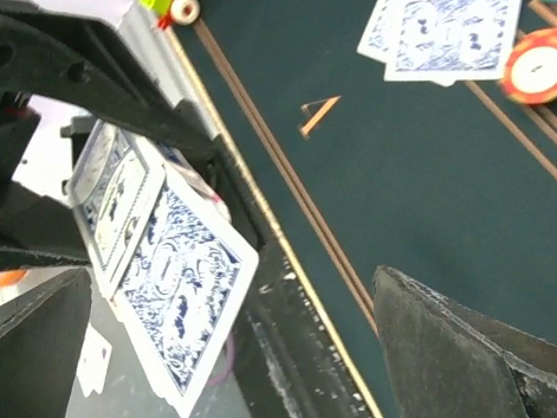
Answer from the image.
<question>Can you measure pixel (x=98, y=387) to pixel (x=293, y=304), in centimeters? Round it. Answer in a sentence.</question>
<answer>Measured in 3D, the distance from pixel (x=98, y=387) to pixel (x=293, y=304) is 33 cm.</answer>
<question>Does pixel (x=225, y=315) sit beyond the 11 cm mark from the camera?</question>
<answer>yes</answer>
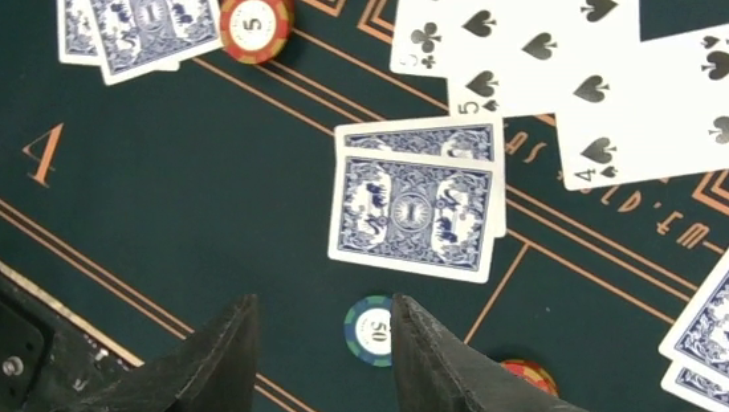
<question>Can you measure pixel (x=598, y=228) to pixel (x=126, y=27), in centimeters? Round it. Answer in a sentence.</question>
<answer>Measured in 3D, the distance from pixel (x=598, y=228) to pixel (x=126, y=27) is 29 cm.</answer>
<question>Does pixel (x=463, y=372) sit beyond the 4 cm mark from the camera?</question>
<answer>yes</answer>
